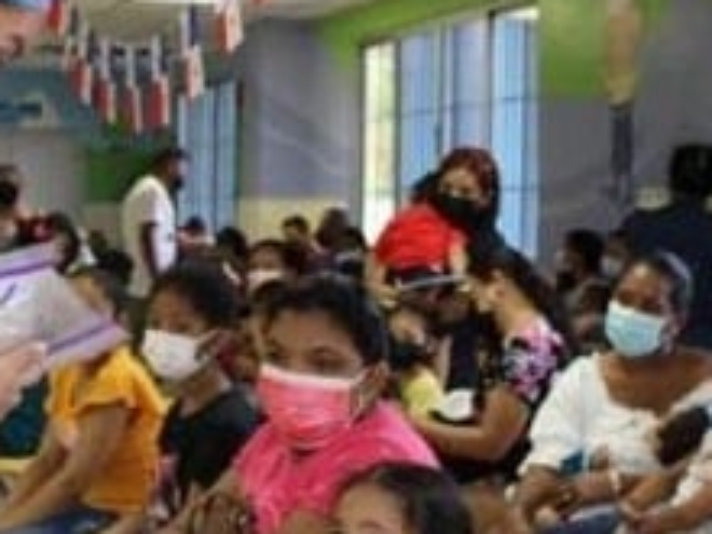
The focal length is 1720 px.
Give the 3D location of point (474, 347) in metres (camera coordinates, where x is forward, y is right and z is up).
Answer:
(4.33, 0.30, -0.20)

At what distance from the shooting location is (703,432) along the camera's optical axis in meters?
3.57

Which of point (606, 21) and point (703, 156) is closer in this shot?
point (703, 156)

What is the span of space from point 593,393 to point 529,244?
556 centimetres

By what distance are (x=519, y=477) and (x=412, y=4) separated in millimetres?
6995

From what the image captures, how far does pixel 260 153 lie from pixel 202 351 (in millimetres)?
8780

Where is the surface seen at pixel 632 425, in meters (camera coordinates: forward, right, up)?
(3.84, 0.61, -0.35)

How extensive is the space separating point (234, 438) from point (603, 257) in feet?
13.2

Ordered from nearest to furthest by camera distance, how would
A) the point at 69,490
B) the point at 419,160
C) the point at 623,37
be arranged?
1. the point at 69,490
2. the point at 623,37
3. the point at 419,160

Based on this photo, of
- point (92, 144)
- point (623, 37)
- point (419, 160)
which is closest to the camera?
point (623, 37)

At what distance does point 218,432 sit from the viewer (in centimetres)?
314

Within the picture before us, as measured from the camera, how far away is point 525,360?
13.1 ft

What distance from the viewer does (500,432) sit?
378 centimetres

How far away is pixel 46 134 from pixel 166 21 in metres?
4.46

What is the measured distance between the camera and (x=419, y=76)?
433 inches

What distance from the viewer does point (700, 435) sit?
3602mm

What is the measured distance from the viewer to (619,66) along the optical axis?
26.8 ft

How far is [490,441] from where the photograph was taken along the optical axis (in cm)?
378

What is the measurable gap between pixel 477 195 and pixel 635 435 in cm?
127

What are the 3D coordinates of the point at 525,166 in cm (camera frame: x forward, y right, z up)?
(951, 93, 55)

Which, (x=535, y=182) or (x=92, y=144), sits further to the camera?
(x=92, y=144)

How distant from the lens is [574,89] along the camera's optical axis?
28.6ft

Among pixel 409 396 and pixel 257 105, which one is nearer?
pixel 409 396
